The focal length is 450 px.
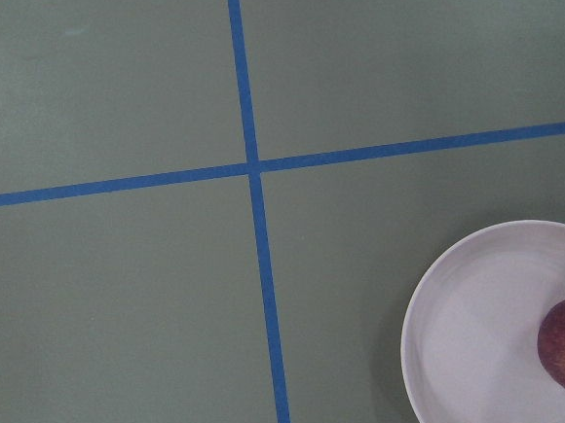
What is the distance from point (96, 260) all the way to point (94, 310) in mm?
42

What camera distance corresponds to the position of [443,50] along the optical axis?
1.289 feet

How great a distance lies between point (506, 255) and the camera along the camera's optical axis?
1.192 feet

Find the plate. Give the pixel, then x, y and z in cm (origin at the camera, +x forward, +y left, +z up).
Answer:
(470,356), at (35.6, -14.8, -11.5)

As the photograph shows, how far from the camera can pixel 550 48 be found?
391 mm

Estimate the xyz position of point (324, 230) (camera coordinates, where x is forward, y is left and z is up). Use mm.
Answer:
(376, -35, -16)

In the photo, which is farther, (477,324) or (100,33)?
(100,33)

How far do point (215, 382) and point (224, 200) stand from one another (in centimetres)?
14.9

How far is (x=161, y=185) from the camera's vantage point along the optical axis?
15.08 inches

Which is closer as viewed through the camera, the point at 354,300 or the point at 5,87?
the point at 354,300

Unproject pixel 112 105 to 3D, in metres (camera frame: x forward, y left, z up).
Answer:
(0.392, 0.147, 0.092)

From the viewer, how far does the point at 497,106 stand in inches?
15.18

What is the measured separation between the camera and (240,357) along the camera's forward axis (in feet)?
1.196

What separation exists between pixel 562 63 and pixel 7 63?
0.482 m

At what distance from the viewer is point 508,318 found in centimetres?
35.9

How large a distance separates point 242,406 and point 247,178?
18.7 cm

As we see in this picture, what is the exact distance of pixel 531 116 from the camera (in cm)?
38.4
